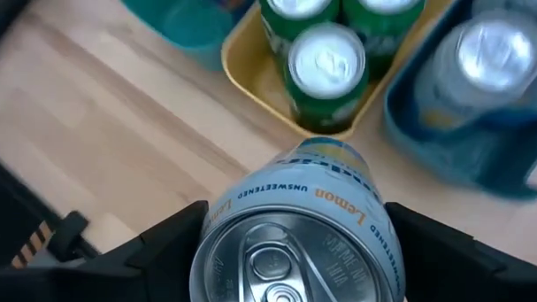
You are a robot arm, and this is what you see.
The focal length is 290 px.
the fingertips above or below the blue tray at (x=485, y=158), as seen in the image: below
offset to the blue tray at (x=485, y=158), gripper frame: right 211 millimetres, down 44 millimetres and forward 178 millimetres
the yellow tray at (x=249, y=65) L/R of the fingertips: left
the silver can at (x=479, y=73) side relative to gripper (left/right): right
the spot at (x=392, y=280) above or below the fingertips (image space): below
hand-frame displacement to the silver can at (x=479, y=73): right 129 millimetres, up 44 millimetres and forward 102 millimetres
